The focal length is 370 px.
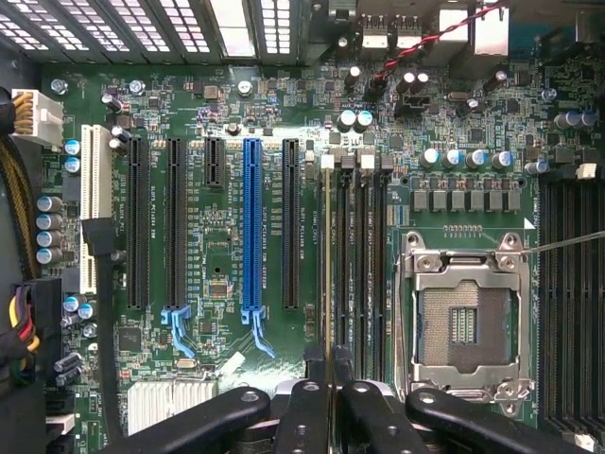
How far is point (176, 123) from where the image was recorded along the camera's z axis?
204 mm

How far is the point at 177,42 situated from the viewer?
182 millimetres

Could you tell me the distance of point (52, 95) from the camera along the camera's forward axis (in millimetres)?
202

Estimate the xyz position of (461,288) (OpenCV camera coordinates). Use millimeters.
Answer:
(89, 31, 205)

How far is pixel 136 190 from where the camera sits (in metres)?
0.199

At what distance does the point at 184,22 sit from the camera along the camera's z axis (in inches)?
6.48

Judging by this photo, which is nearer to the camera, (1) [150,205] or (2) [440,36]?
(2) [440,36]

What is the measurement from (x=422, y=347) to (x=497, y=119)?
0.135 meters

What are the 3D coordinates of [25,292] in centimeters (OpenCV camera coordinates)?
(-13.1, 2.9, 17.4)

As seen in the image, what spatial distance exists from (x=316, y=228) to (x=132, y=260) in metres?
0.100

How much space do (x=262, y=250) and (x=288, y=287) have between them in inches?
0.98

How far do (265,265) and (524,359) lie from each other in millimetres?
154

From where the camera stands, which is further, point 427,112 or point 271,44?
point 427,112

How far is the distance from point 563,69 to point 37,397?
327mm

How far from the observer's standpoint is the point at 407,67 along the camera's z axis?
8.18 inches

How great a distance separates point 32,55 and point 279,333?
19.8 centimetres

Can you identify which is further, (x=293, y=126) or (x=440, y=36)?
(x=293, y=126)

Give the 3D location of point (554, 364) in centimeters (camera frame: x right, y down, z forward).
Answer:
(14.3, 7.5, 20.8)

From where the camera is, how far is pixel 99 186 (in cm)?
19.0

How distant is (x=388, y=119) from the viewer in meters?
0.208

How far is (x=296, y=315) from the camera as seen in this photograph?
205mm
